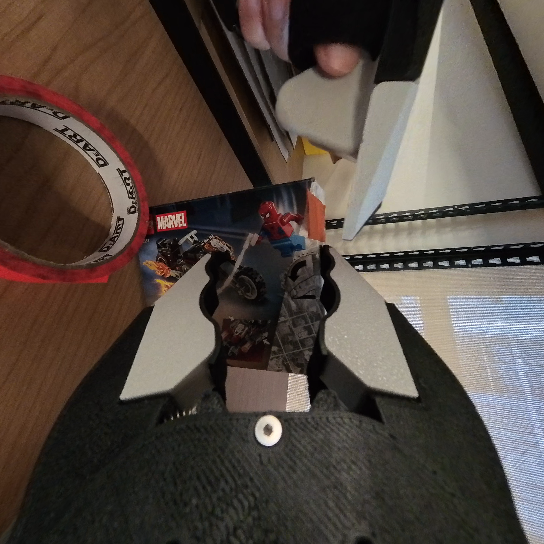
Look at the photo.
The point at (475,512) vs the point at (476,81), which is nearer the lens?
(1) the point at (475,512)
(2) the point at (476,81)
1
The point at (263,28) vs the point at (525,189), which is nearer the lens?
(1) the point at (263,28)
(2) the point at (525,189)
1
The point at (260,224) vs the point at (246,178), which is nearer the lens?
(1) the point at (260,224)
(2) the point at (246,178)
1
What's the distance between the point at (475,512) and the point at (221,407)?
(1) 5.7 in
(2) 3.5 in
(3) 2.1 in
3
How far does the camera sit from the point at (221,407)?
(1) 2.3 in
(2) 4.0 in
(3) 7.0 in
1
If you stretched a string from the point at (260,224) straight to the point at (263,28), how long would it be?
(1) 2.2 in
(2) 11.6 in
(3) 3.8 in
(4) 6.7 in
3
Determine the distance from the point at (246,178) to the point at (476,81).
(1) 56.4 in
(2) 32.4 in
(3) 98.3 in
(4) 171.3 in
2
